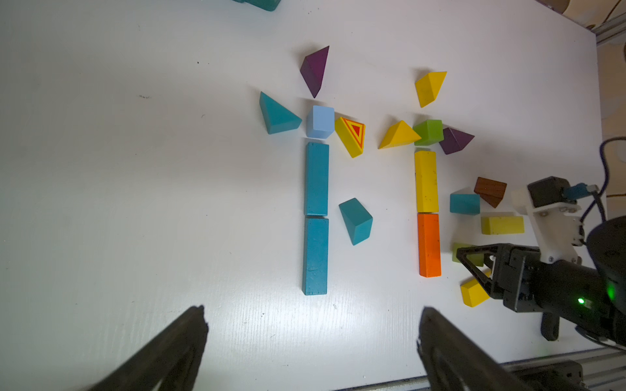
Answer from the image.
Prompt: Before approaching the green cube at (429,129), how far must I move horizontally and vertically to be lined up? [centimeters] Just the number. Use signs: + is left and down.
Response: -17.6, -2.2

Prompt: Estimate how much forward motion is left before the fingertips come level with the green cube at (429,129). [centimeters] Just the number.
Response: 27.3

